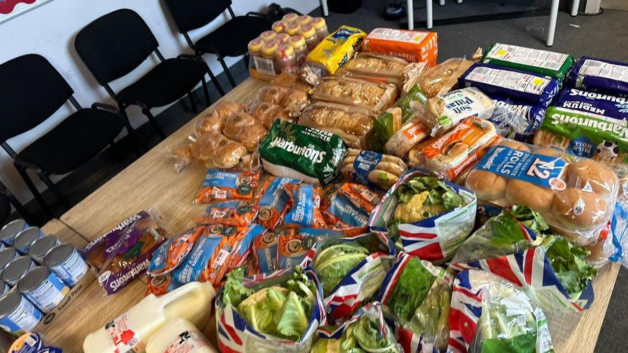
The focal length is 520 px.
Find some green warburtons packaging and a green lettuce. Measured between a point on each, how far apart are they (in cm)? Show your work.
Green warburtons packaging: at (529, 59), depth: about 134.5 cm
Green lettuce: at (410, 289), depth: about 91.3 cm
Offset across the image: about 63.6 cm
Depth offset = 134.5 - 91.3 = 43.2 cm
Distance = sqrt(offset across the image^2 + depth offset^2) = sqrt(63.6^2 + 43.2^2) = 76.9 cm
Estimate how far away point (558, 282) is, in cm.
85.3
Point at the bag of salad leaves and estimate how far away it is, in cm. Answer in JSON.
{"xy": [531, 259], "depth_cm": 86.1}
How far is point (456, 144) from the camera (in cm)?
112.1
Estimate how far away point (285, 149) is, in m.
1.318
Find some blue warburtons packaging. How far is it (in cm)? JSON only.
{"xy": [510, 84], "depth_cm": 126.8}
